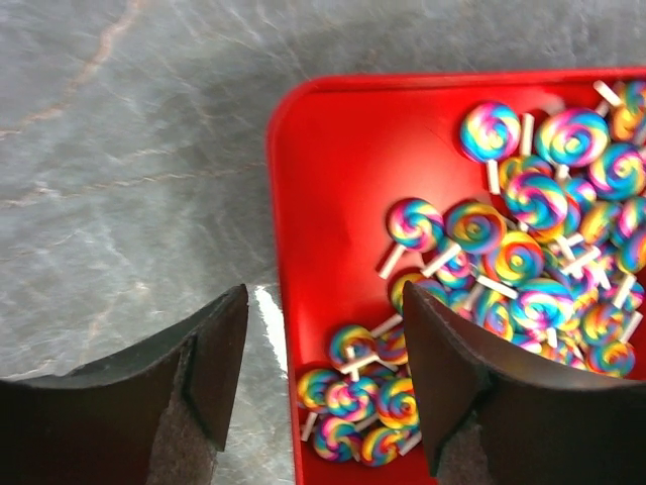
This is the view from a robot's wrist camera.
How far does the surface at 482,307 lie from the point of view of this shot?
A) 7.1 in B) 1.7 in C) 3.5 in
A
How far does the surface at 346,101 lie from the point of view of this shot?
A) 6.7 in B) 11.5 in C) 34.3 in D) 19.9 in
A
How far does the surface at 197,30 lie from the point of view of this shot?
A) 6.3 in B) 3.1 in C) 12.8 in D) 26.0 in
A
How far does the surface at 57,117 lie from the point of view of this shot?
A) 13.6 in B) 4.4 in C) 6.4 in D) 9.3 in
C
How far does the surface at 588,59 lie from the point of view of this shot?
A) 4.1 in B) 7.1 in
B
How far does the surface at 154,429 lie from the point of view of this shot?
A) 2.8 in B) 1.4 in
A
